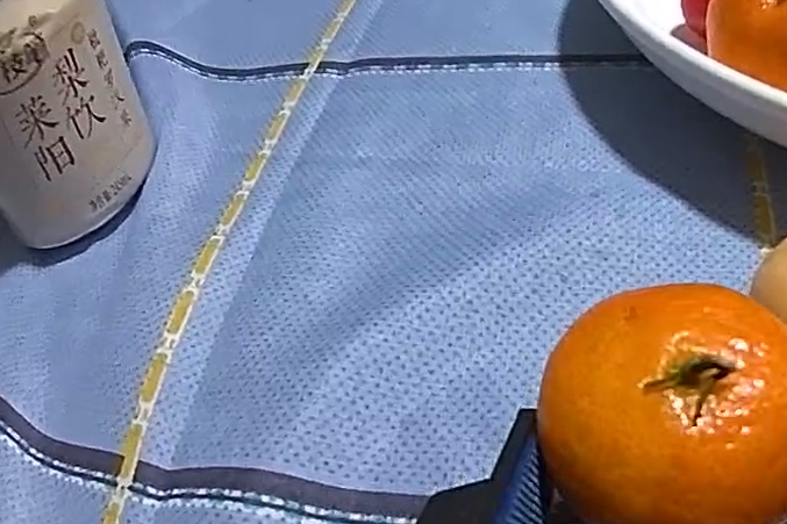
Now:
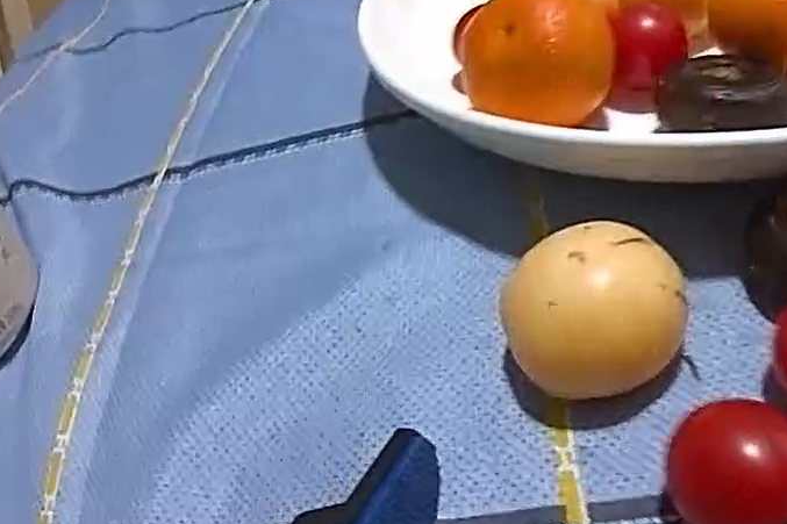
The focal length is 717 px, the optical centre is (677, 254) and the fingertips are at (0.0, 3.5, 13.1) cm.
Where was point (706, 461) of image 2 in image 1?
out of view
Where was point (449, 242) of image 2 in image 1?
[666, 203]
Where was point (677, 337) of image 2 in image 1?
out of view
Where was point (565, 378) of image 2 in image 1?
out of view
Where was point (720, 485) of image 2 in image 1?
out of view
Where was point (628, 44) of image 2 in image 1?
out of view
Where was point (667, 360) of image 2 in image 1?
out of view
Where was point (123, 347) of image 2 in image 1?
[258, 247]
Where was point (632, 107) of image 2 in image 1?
out of view
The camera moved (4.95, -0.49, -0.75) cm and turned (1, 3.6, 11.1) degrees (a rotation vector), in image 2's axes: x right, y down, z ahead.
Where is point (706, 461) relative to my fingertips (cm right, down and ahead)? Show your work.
Match in image 1: out of view, so can't triangulate
Estimated depth ~ 12.8 cm
Right of the camera = (x - centre x) * depth / focal length = (706 - 677) * 12.8 / 717 = 0.5 cm
Down from the camera = (y - centre y) * depth / focal length = (461 - 254) * 12.8 / 717 = 3.7 cm
From the fingertips = (right, down, depth) - fingertips = (0.5, 3.7, 12.8) - (0.0, 3.5, 13.1) = (0.5, 0.2, -0.3) cm
Would closing now pinch that exact spot? yes
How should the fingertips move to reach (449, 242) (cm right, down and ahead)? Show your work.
Match in image 1: (666, 203)
Lens distortion: small
With the camera's turn undone = (666, 203) rotated by (-1, -3.6, -11.1) degrees = (613, 223)
Parallax in x = 613 - 449 = 164 px
Pixels from centre = 613 - 677 = -64 px
Depth = (focal length * move right - pixels from centre * move ahead) / parallax = (717 * 4.95 - (-64) * (-0.75)) / 164 = (3549.15 - 48) / 164 = 3501.15 / 164 = 21.3 cm
Right of the camera ~ -7.0 cm
Down from the camera ~ -0.4 cm
From the fingertips = (right, down, depth) - fingertips = (-7.0, -0.4, 21.3) - (0.0, 3.5, 13.1) = (-7.0, -3.9, 8.2) cm
Would closing now pinch that exact spot? no
